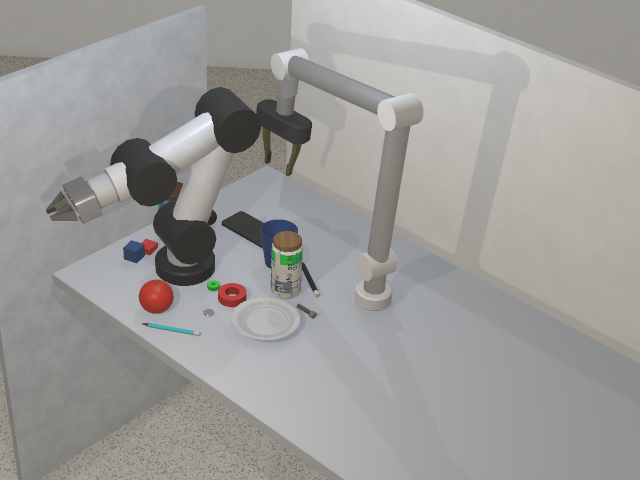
The estimated depth of the plate at pixel 265,318 from the camera is 7.9 ft.
The depth of the block at pixel 134,251 is 8.3 ft.
The jar at pixel 286,264 has a depth from the camera of 7.9 ft.
Between pixel 14,186 and pixel 148,155, the object deeper in the scene is pixel 14,186.
From the lens, pixel 178,220 is about 8.0 ft away.
From the viewpoint of this photo, pixel 70,409 is 10.3 ft away.
The estimated depth of pixel 378,288 from the camera is 8.0 ft.
